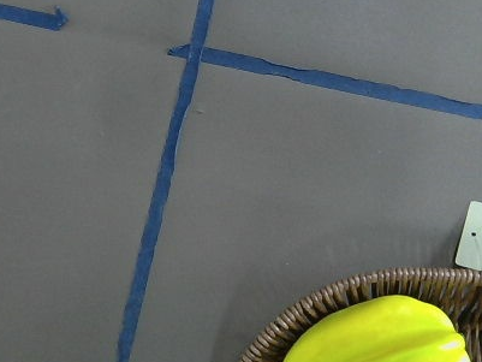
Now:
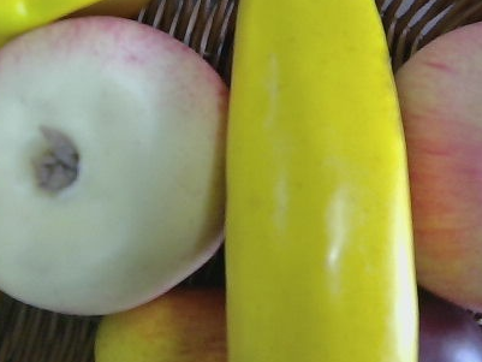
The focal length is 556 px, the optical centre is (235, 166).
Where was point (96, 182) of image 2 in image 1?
out of view
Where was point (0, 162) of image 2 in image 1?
out of view
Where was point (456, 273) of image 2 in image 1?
out of view
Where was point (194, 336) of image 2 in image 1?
out of view
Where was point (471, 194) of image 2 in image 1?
out of view
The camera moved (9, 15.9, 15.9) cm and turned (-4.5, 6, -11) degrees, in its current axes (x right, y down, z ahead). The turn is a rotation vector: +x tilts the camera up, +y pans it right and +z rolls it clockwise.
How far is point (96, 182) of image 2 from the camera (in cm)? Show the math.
Same point in image 1: out of view, so can't triangulate
Depth ~ 12.5 cm
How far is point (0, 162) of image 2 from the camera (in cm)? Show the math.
Same point in image 1: out of view, so can't triangulate
Depth ~ 12.4 cm
